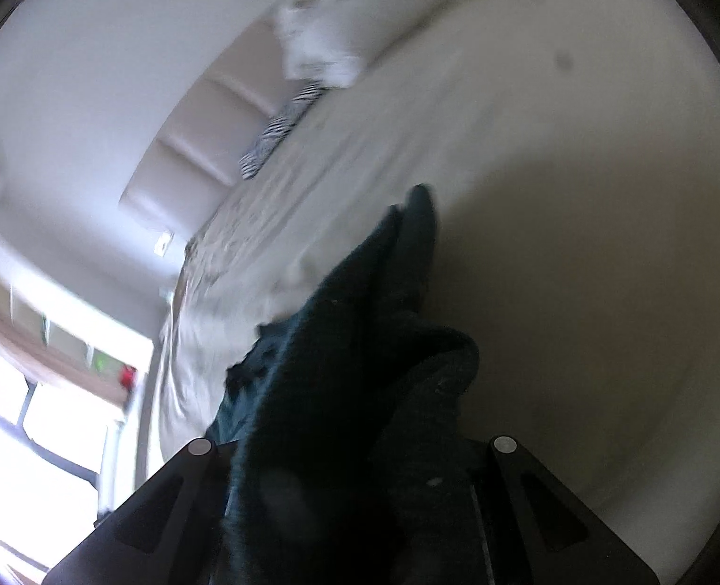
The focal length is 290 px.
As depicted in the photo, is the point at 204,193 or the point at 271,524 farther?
the point at 204,193

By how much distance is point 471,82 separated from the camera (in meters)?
0.299

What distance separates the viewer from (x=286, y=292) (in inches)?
13.77

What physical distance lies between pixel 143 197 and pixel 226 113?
2.749 feet

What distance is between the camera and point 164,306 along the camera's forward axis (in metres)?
2.287

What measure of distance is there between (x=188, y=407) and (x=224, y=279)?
0.301m

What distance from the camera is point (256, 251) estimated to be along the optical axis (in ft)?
1.738

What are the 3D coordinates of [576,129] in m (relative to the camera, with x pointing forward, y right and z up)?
(0.162, 0.175, 0.132)

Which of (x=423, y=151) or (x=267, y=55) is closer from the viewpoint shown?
(x=423, y=151)

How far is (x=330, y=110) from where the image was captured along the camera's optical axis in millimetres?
800

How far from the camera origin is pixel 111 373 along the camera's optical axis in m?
2.003

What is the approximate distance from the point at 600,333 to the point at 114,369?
322.5 cm

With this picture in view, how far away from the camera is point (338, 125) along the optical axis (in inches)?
24.18

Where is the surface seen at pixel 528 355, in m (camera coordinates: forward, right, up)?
(0.131, 0.086, -0.032)

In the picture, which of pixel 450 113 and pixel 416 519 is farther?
pixel 450 113

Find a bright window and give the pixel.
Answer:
(38, 435)

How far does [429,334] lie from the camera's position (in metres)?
0.099

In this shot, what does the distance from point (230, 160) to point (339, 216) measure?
1491 mm
